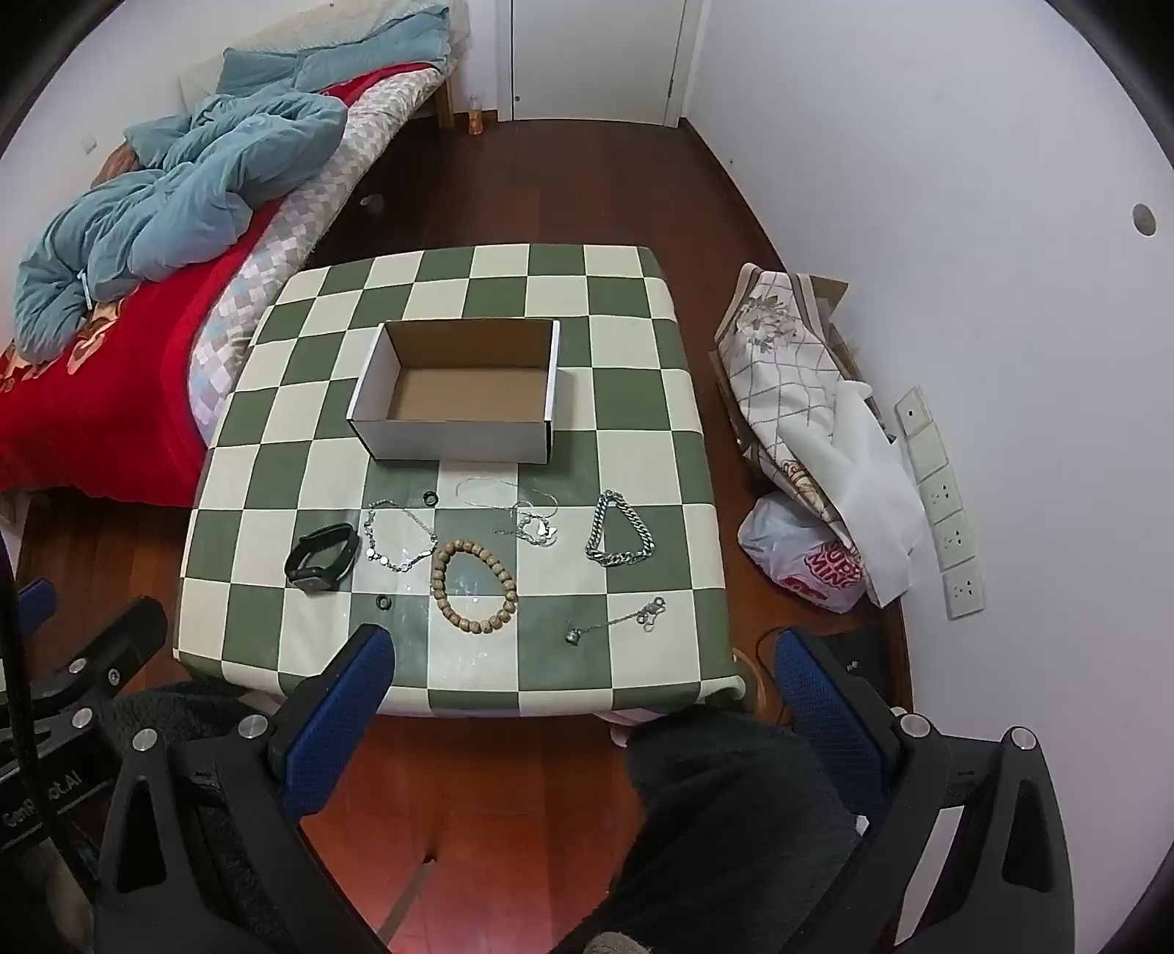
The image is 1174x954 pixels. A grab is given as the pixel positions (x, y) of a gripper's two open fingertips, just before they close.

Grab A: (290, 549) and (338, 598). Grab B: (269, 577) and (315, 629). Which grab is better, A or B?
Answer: A

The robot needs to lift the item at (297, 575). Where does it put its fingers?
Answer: [[320, 523], [328, 598]]

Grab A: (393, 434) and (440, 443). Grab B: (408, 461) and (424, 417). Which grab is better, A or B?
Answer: B

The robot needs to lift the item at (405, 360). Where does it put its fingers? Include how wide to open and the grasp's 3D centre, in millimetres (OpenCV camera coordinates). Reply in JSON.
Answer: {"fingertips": [[349, 398], [396, 390]], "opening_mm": 51, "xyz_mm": [-206, -102, 399]}

